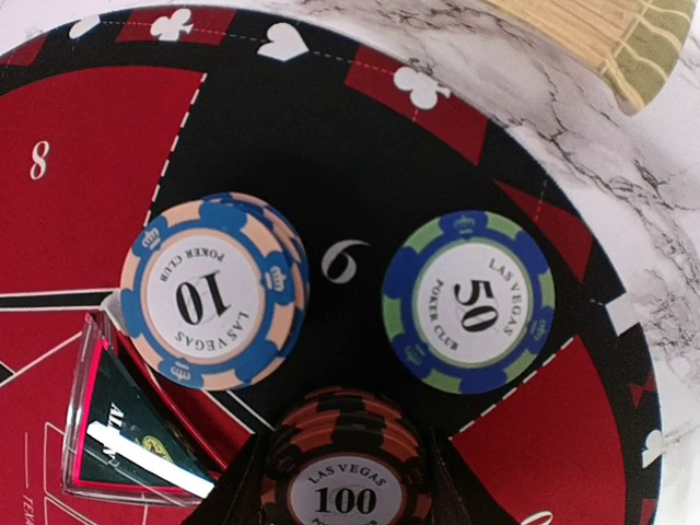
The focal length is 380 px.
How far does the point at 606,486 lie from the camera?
0.094 m

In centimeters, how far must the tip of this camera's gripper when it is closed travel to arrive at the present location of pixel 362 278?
4.7

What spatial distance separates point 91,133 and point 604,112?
0.563 ft

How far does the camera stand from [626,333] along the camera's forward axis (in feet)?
0.314

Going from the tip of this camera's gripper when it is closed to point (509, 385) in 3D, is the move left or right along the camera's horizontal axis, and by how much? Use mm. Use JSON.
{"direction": "right", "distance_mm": 46}

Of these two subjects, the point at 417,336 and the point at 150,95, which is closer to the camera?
the point at 417,336

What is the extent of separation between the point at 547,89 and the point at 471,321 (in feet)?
0.271

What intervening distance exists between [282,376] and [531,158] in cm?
9.3

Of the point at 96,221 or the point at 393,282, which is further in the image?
the point at 96,221

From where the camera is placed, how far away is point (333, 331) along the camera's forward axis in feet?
0.317

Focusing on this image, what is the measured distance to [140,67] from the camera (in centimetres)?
10.0

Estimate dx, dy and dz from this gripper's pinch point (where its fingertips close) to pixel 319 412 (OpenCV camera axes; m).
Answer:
(-0.006, -0.017, -0.013)

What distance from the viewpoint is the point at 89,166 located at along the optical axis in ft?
0.325

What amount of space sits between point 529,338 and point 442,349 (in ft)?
0.068

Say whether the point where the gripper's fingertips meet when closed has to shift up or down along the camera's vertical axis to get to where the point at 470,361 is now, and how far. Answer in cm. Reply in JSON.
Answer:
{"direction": "up", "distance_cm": 3.0}

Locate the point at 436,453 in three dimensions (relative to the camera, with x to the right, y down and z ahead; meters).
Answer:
(0.022, 0.044, 0.077)

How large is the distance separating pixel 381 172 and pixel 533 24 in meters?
0.058

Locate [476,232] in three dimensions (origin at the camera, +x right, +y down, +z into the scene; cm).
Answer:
(2.9, -0.6, 7.7)

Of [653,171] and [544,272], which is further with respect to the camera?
[653,171]

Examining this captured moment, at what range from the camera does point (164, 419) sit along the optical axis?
93 mm

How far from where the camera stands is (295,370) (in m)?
0.096

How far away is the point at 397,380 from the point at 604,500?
97mm

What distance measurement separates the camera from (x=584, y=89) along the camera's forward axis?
0.101m

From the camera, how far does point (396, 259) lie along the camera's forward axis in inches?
3.04

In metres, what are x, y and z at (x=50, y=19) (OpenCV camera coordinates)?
(-0.123, -0.102, 0.104)
